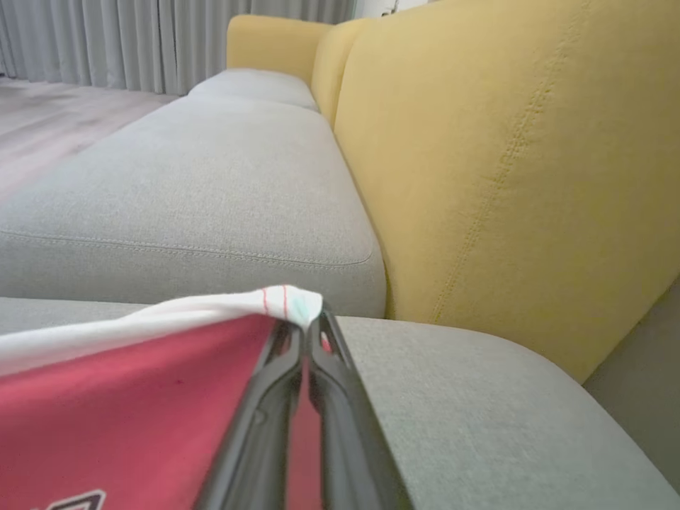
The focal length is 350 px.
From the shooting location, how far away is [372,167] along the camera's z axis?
72.0 centimetres

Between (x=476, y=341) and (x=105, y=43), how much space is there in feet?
12.021

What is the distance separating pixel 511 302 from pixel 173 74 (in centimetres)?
342.1

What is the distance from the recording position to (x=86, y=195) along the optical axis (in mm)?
439

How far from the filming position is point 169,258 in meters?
0.414

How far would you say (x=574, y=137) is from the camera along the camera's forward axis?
33.6cm

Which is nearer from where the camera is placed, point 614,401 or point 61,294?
point 61,294

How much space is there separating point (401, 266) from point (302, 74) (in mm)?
2242

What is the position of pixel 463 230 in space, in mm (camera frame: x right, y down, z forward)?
(135, -26, 405)

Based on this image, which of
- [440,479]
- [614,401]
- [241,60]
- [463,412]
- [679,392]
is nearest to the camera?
[440,479]

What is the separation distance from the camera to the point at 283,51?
234.4cm

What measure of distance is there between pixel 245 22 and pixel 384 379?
275.6cm

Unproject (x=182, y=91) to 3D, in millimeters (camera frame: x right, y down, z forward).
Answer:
(-1381, -1433, 3035)

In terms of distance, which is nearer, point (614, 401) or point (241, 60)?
point (614, 401)

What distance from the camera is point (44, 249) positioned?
38.4 centimetres

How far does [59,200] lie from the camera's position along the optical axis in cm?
42.3

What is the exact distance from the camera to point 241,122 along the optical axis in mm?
881
